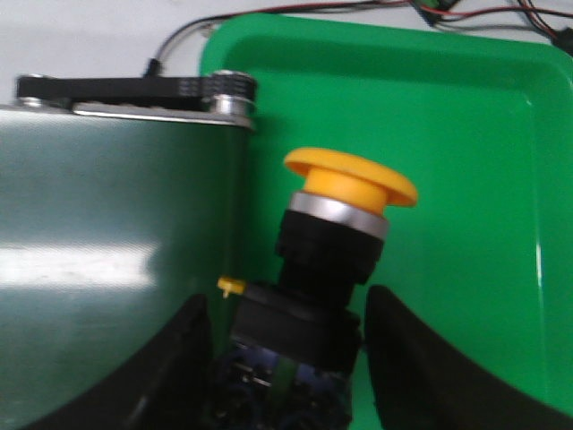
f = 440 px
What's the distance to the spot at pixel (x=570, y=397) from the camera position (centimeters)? 27.5 centimeters
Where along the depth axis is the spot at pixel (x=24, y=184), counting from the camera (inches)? 7.5 inches
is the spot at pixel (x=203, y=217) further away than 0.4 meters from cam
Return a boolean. False
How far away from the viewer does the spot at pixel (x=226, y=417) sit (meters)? 0.073 meters
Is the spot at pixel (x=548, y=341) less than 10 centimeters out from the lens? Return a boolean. False
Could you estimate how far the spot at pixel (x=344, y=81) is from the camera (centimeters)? 30.0 centimeters
